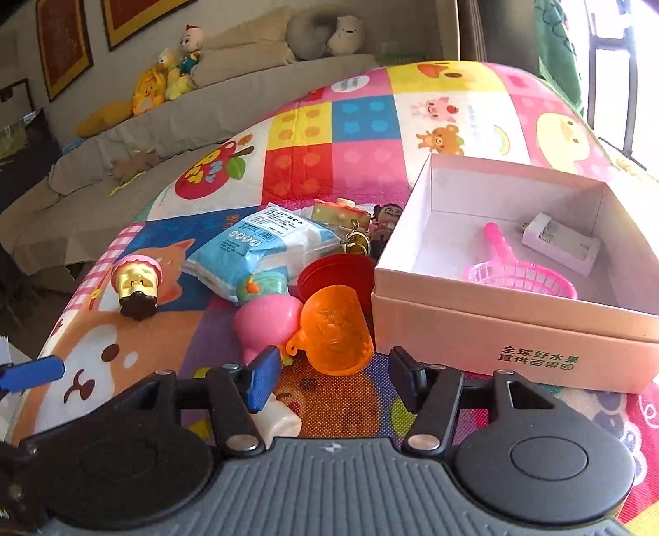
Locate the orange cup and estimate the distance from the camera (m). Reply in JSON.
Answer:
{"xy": [335, 330], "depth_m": 0.182}

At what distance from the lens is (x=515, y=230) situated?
10.68 inches

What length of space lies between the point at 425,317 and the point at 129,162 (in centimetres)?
149.3

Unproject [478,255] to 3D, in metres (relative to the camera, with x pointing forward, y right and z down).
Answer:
(0.251, 0.129, -0.021)

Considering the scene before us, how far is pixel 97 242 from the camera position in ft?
2.706

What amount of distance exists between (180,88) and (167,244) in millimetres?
1189

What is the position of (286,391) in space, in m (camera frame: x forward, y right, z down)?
(0.181, -0.029, 0.070)

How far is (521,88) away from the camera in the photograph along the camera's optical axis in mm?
381

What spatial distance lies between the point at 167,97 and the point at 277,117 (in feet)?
3.681

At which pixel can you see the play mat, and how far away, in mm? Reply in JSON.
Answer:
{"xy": [122, 358], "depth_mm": 217}

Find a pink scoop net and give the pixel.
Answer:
(518, 267)

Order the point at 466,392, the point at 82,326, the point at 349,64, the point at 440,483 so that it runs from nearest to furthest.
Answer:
1. the point at 440,483
2. the point at 466,392
3. the point at 82,326
4. the point at 349,64

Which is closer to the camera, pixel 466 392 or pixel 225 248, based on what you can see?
pixel 466 392

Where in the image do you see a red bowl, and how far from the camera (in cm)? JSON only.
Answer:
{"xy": [334, 272], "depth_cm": 24.2}

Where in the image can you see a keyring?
(356, 243)

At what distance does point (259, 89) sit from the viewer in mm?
1011

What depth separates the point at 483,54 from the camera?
589 millimetres

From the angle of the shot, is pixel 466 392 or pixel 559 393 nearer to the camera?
pixel 466 392

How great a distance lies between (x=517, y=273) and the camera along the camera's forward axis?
0.205 metres

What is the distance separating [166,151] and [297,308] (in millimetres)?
1427

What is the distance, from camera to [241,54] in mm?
965

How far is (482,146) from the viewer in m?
0.380

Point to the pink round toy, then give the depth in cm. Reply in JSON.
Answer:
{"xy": [265, 320], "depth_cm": 18.8}
